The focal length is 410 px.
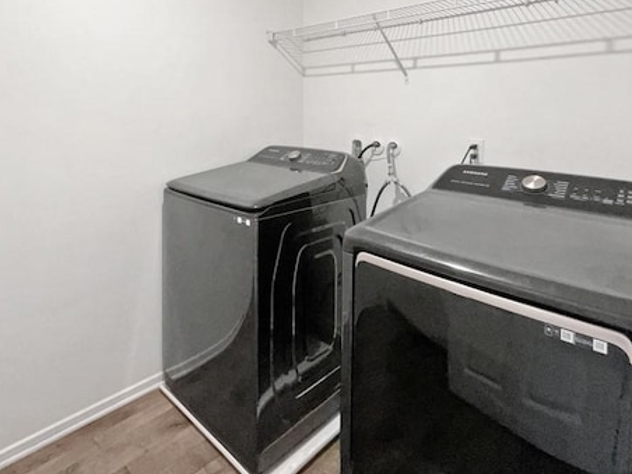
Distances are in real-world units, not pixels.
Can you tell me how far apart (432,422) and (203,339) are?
1.06 m

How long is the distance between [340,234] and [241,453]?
3.27 feet

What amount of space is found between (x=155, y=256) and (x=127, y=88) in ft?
2.66

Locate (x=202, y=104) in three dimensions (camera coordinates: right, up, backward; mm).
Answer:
(-598, 696, -2039)

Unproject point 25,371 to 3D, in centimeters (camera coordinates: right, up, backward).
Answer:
(-121, -55, -165)

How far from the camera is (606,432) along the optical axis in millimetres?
836

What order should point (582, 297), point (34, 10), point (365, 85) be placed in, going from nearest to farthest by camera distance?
point (582, 297), point (34, 10), point (365, 85)

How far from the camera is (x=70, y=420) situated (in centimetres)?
182

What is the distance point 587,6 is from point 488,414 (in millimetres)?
1541

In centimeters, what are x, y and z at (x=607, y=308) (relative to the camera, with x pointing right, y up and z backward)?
(53, -13, -80)

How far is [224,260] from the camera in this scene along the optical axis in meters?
1.64

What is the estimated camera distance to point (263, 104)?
2.35 m

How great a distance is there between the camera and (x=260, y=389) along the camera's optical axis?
1.59 metres

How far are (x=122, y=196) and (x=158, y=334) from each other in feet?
2.45

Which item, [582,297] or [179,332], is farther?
[179,332]

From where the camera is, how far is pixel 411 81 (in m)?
2.06

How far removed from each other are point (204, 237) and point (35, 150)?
75 cm

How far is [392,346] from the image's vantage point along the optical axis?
112 cm

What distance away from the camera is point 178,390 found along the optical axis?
2.04 m

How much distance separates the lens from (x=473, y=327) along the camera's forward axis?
0.96 m

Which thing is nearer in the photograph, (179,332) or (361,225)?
(361,225)

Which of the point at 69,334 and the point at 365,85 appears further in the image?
the point at 365,85

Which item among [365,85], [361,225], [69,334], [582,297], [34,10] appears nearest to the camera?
[582,297]
